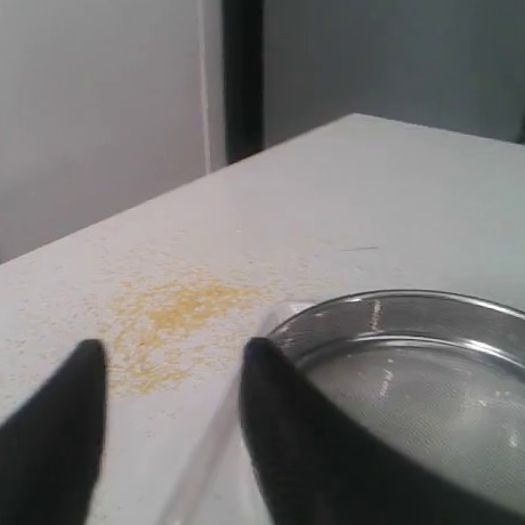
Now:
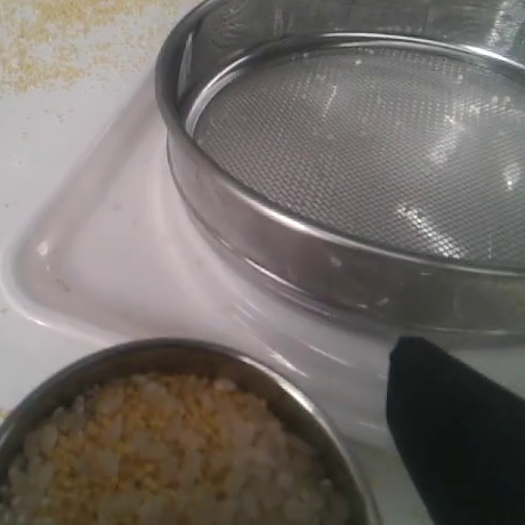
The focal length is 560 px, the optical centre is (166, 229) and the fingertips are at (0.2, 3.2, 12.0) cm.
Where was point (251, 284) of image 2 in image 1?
out of view
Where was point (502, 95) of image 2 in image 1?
[502, 388]
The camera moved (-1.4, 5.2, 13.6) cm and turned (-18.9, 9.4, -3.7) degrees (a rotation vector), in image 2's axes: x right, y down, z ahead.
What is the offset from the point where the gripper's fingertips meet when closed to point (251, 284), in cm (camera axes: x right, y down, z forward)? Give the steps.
Match in image 1: out of view, so can't triangulate
Depth: about 21.4 cm
Right of the camera = (x - centre x) * depth / focal length = (251 - 166) * 21.4 / 560 = 3.2 cm
Down from the camera = (y - centre y) * depth / focal length = (284 - 229) * 21.4 / 560 = 2.1 cm
Offset = (right, down, depth) - fingertips = (3.2, 2.1, 21.4) - (0.2, 3.2, 12.0) = (3.0, -1.1, 9.4) cm
If I closed now, would that point be between the fingertips? no
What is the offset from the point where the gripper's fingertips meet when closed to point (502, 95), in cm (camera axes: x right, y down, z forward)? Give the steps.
Match in image 1: (502, 388)
Lens distortion: small
With the camera's turn undone = (502, 388) rotated by (18.9, -9.4, 3.7) degrees = (373, 210)
Disparity in x = 373 - 502 = -129 px
Pixels from centre = 373 - 166 = 207 px
Depth = (focal length * move right - pixels from centre * move ahead) / disparity = (560 * (-1.4) - 207 * 13.6) / (-129) = (-784 - 2815.2) / (-129) = -3599.2 / (-129) = 27.9 cm
Right of the camera: about 16.5 cm
Down from the camera: about -6.6 cm
Offset = (right, down, depth) - fingertips = (16.5, -6.6, 27.9) - (0.2, 3.2, 12.0) = (16.3, -9.8, 15.9) cm
If I closed now, would that point be between the fingertips? no
